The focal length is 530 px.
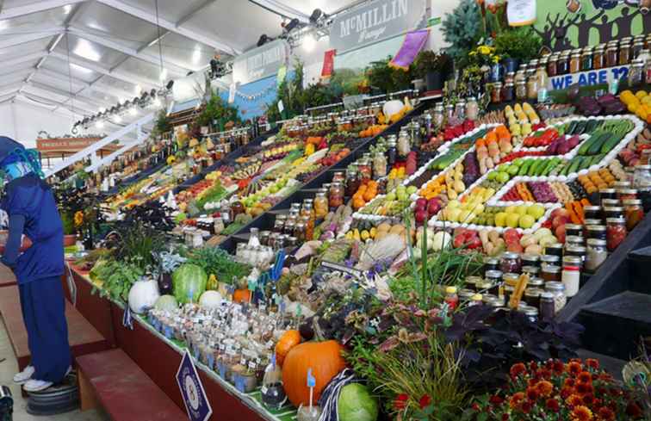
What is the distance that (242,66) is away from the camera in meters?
12.2

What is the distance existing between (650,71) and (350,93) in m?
4.55

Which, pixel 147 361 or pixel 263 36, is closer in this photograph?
pixel 147 361

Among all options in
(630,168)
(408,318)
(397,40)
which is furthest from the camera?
(397,40)

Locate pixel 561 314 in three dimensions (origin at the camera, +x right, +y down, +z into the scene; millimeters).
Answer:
(1054, 465, 2359)

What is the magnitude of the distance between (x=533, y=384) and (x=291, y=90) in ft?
28.8

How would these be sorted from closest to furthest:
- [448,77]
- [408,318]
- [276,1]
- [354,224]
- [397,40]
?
[408,318]
[354,224]
[448,77]
[397,40]
[276,1]

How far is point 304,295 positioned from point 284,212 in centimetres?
247

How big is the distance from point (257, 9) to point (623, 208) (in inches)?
406

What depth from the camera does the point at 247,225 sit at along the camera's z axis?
17.3 ft

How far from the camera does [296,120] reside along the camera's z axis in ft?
28.1

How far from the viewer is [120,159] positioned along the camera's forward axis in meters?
14.4

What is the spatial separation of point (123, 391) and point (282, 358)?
4.50ft

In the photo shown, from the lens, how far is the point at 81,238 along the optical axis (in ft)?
22.0

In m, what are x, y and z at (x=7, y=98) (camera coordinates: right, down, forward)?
(-17.25, -6.07, 28.67)

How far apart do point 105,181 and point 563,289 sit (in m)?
11.8

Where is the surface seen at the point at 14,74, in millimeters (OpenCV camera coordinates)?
(-12966, -5667, 22031)

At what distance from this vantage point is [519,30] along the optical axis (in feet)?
18.9

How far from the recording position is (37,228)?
11.5 feet

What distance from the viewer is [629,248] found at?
8.54 ft

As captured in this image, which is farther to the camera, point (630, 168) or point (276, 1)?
point (276, 1)

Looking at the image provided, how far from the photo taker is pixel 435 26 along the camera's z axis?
7.10m

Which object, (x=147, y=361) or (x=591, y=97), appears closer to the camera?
(x=147, y=361)
